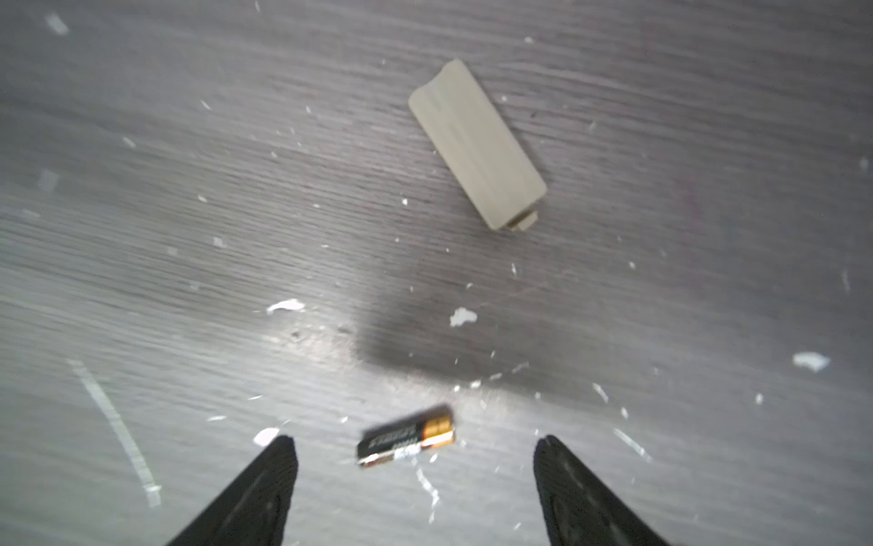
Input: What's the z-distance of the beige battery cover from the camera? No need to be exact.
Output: 0.11m
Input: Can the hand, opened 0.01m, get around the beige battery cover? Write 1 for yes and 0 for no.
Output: 0
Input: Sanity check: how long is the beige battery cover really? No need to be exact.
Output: 0.06m
